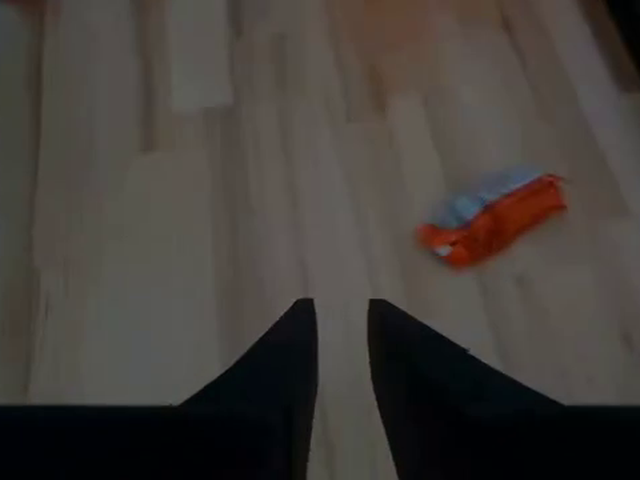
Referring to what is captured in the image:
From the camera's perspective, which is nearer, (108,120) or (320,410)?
(320,410)

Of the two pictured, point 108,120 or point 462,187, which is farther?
point 108,120

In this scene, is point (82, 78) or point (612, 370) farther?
point (82, 78)

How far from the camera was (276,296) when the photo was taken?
0.809 feet

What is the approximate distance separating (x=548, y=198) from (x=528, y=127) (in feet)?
0.193

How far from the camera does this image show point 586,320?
9.00 inches

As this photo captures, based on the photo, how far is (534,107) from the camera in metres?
0.271

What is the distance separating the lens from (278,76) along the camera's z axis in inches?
11.65

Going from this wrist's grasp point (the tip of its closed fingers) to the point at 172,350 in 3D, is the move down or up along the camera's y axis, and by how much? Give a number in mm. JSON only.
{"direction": "down", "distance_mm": 43}

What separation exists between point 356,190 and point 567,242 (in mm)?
120

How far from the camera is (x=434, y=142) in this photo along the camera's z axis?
0.269m

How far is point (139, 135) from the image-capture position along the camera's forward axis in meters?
0.291

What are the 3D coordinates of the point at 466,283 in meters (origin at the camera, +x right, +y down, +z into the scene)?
(0.080, 0.024, 0.240)

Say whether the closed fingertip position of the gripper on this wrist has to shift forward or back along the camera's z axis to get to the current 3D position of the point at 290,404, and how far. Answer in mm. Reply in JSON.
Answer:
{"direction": "back", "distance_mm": 38}

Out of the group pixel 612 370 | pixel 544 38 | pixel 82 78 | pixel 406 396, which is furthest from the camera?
pixel 82 78

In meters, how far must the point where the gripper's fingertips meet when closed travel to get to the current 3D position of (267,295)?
0.143

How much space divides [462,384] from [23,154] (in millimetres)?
335

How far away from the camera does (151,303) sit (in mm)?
251

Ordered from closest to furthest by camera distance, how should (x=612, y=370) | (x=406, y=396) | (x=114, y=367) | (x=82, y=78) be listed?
(x=406, y=396)
(x=612, y=370)
(x=114, y=367)
(x=82, y=78)

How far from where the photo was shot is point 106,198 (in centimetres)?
27.7

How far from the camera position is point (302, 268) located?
251mm

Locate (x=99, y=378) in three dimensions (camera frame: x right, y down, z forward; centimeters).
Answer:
(-12.6, 7.9, 24.0)

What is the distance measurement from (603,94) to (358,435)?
0.816 ft

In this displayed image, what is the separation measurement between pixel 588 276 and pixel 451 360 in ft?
0.666

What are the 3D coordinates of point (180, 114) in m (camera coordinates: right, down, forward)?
(-0.096, -0.086, 0.293)

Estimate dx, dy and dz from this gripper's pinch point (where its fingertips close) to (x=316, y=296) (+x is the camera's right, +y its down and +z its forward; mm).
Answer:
(-8, 13, 135)

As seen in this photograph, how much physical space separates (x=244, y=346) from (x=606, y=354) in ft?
0.615
